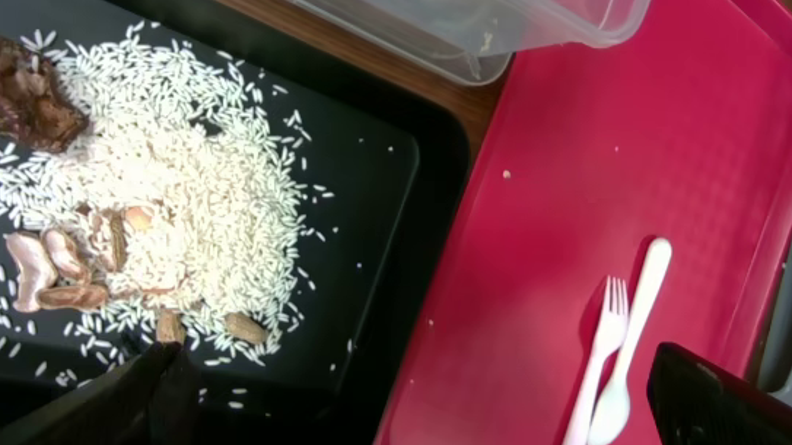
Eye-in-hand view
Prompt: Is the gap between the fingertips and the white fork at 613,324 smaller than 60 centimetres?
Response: Yes

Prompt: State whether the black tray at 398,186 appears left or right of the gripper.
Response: Relative to my fingers, the black tray at 398,186 is on my left.

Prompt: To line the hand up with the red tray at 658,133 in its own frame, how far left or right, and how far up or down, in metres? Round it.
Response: In the end effector's frame, pointing the fingers straight at the red tray at 658,133 calls for a shift of 0.17 metres right and 0.03 metres down.

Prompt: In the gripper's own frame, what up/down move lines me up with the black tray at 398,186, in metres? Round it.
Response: The TCP, moving up or down in the gripper frame to center on the black tray at 398,186, needs to go 0.03 metres down.

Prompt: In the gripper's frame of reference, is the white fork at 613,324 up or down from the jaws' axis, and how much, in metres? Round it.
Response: In the end effector's frame, the vertical correction needed to align with the white fork at 613,324 is 0.15 metres down.

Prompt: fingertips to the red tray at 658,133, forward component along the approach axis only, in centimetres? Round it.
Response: Ignoring sideways offset, the red tray at 658,133 is ahead of the fingertips along the gripper's pointing direction by 25 centimetres.

